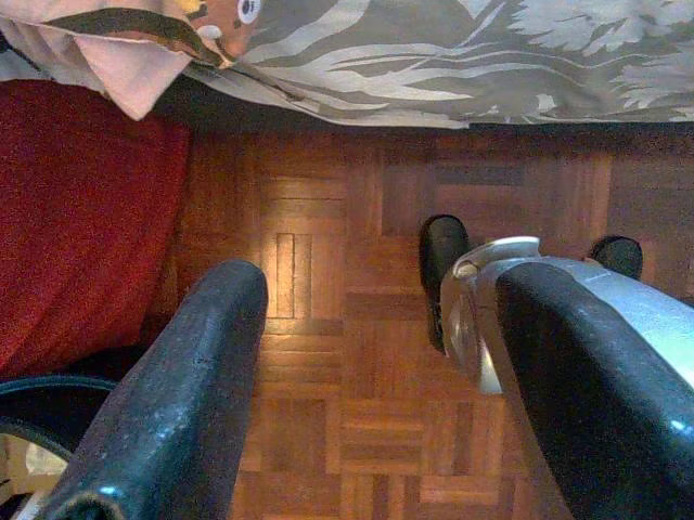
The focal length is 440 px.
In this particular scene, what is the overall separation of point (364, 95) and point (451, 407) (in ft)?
1.655

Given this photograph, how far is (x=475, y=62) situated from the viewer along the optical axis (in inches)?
11.72

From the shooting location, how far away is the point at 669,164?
0.604 metres

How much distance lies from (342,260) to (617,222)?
1.318ft

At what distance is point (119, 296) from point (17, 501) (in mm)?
273

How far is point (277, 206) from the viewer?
2.075 feet

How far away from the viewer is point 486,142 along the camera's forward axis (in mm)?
605

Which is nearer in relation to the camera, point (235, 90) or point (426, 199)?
point (235, 90)

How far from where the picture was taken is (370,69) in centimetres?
30.3

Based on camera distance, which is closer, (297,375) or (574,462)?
(574,462)

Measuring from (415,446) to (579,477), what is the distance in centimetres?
66.5

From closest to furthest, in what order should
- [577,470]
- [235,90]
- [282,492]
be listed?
1. [577,470]
2. [235,90]
3. [282,492]

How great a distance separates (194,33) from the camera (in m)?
0.192

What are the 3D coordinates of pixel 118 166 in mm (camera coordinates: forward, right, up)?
(473, -246, 100)

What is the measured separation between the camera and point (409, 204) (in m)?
0.623

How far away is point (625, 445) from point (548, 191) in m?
0.621

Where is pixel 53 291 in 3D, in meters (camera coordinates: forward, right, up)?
(0.431, -0.288, -0.034)

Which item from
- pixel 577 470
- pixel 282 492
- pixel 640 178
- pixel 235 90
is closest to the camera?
pixel 577 470

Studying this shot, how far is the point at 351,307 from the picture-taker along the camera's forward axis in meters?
0.650

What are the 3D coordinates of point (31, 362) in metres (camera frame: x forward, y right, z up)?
(0.432, -0.310, -0.104)

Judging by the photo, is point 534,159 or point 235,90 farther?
point 534,159

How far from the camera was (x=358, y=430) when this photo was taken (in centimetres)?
67.8

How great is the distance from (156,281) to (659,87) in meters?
0.606
